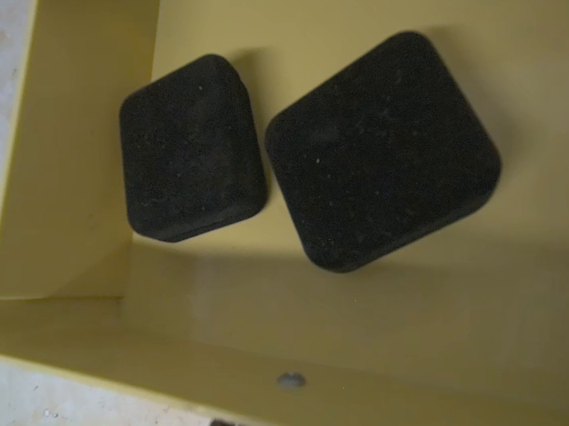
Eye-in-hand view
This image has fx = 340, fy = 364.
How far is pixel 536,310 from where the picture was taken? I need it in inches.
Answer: 3.7
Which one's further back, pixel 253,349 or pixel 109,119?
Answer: pixel 109,119
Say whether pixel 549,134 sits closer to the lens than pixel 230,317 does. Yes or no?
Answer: Yes
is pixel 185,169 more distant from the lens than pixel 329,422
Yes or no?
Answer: Yes
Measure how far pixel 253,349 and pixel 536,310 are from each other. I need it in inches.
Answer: 3.7
